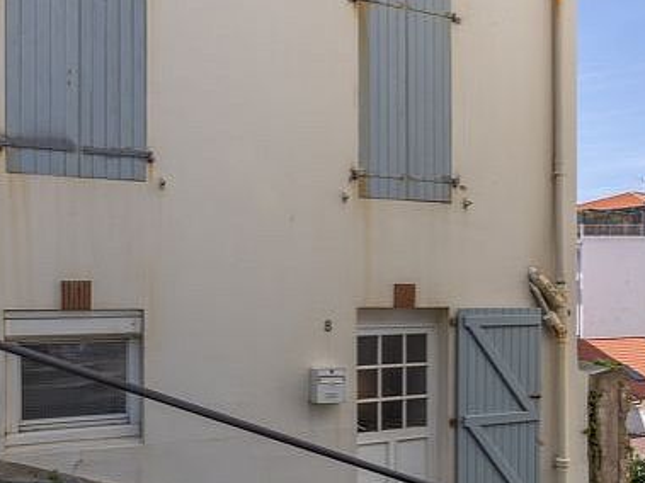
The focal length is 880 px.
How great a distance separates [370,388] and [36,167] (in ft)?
9.62

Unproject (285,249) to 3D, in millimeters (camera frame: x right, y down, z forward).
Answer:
(-265, 57, 6241)

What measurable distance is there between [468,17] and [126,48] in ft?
9.69

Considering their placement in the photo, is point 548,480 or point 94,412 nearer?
point 94,412

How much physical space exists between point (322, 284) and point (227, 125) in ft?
4.33

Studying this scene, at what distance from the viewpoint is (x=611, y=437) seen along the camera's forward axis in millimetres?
7561

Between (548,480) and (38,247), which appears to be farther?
(548,480)

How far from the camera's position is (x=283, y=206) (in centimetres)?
625

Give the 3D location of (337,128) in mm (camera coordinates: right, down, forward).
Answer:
(114, -828, 6531)

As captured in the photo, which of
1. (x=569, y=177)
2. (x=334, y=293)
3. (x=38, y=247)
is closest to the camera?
(x=38, y=247)

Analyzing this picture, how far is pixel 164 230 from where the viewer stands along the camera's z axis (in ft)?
19.0

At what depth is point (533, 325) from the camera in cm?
728

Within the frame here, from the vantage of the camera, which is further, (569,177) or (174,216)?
(569,177)

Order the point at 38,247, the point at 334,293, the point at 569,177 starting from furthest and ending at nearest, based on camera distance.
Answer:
the point at 569,177 > the point at 334,293 > the point at 38,247

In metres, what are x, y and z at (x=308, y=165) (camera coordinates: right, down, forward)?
(-0.10, -0.54, 6.39)

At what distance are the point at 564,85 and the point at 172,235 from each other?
3.79 meters

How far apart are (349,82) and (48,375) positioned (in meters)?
3.01

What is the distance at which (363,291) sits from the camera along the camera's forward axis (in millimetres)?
6546

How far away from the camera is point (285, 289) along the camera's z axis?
6.22 meters

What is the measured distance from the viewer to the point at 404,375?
6.84m

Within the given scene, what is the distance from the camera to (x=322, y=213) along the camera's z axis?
641 centimetres

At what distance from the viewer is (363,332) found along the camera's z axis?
666cm

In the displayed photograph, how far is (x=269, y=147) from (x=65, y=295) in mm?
1762
